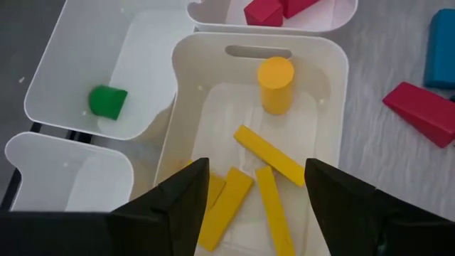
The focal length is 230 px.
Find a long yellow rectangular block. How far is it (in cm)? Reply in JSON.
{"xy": [253, 142], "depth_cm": 21.7}
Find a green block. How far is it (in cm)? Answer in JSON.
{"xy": [106, 97], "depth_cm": 26.9}
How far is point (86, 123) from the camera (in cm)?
27.0
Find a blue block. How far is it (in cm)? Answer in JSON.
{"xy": [439, 65], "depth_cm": 20.8}
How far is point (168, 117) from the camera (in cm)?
20.2
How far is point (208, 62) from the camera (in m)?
0.221
